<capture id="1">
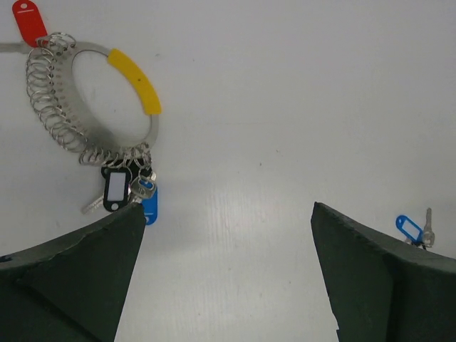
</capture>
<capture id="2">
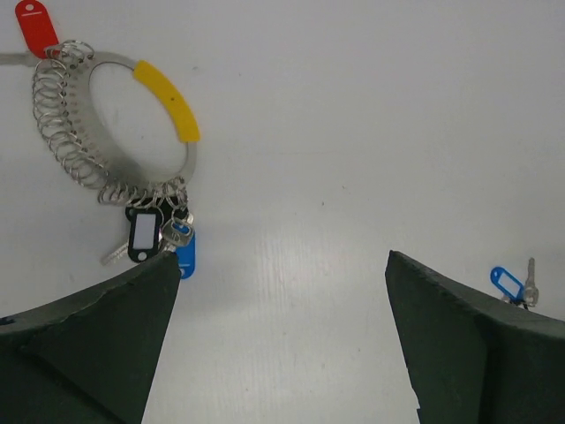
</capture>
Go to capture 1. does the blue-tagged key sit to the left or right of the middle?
right
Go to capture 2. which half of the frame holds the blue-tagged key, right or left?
right
